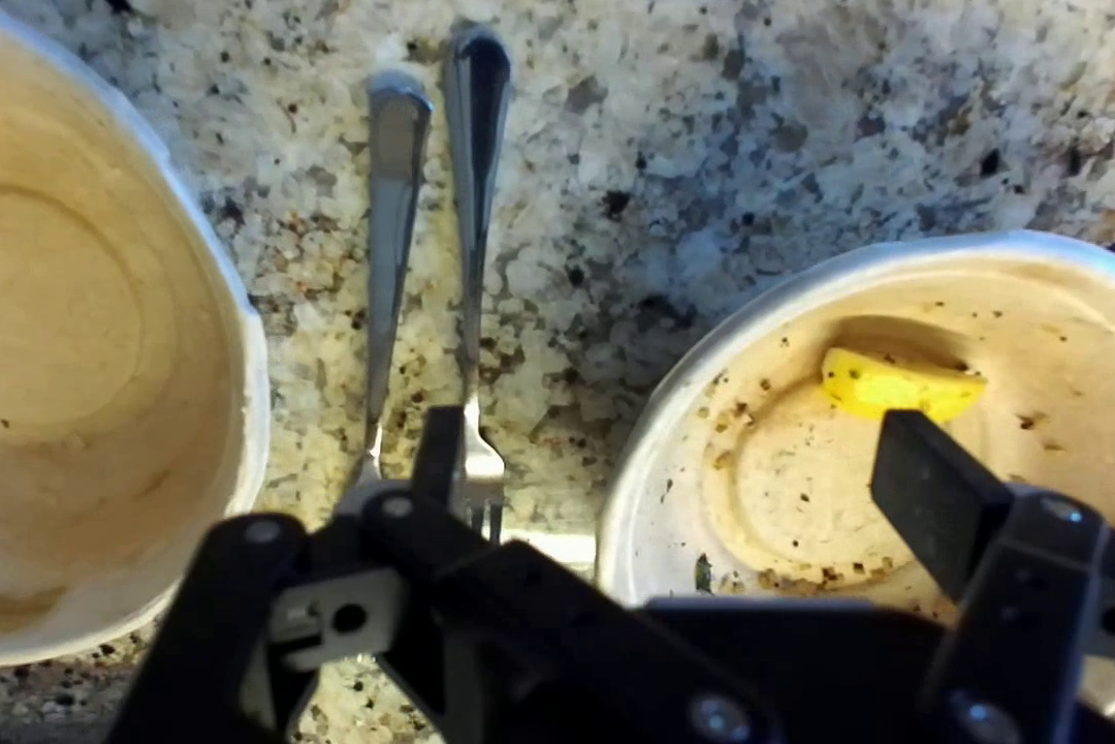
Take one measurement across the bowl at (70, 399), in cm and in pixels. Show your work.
Actual size ≈ 17.0 cm
Opposite edges: (67, 53), (67, 652)
Size in the image = 652 - 53 = 599 px
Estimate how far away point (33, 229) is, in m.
0.252
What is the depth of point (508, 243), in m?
0.263
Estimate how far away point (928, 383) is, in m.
0.255
